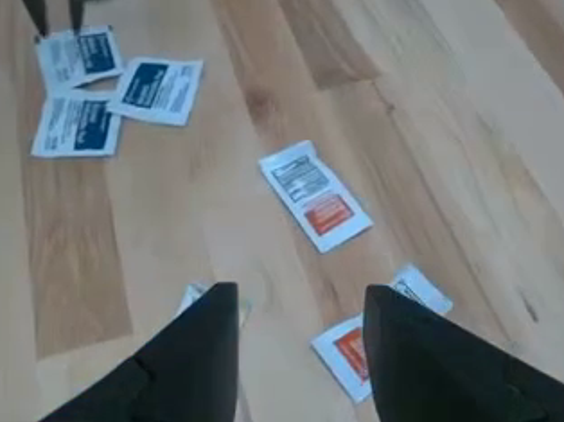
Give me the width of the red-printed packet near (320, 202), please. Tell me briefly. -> Edge to edge, the red-printed packet near (320, 202) spans 0.030m.
